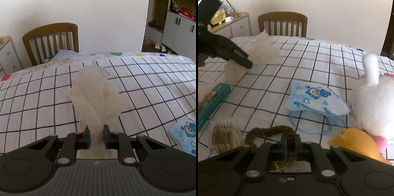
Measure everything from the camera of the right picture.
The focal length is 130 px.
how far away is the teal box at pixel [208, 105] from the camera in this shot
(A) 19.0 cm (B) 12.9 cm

A

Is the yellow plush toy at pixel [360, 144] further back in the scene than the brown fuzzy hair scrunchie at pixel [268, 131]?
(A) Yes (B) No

B

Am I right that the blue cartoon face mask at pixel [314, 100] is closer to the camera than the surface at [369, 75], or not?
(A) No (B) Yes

A

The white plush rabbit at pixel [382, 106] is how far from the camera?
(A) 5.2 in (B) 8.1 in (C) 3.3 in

A

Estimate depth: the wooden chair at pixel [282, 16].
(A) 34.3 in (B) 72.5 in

A

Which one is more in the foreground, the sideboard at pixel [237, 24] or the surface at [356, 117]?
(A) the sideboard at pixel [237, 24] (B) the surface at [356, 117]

B

